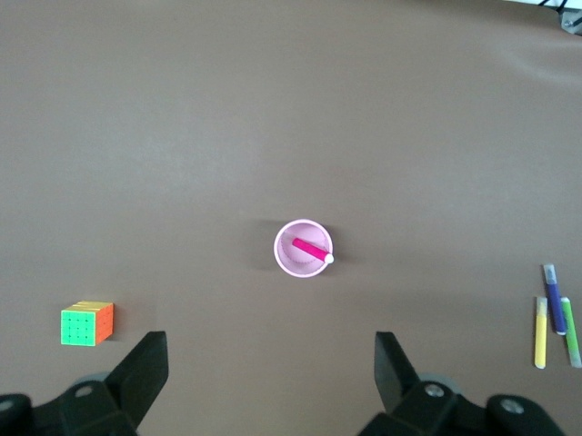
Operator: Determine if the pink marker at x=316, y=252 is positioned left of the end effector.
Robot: no
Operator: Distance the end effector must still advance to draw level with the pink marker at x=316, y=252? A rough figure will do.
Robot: 39 centimeters
